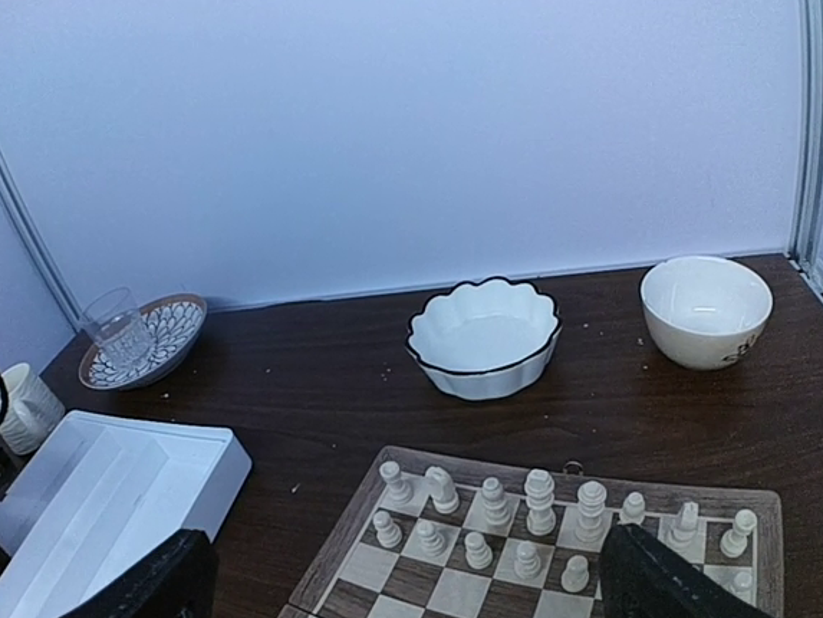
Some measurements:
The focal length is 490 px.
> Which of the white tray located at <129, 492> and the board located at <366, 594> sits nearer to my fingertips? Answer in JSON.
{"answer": "board"}
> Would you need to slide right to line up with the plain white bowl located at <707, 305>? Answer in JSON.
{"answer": true}
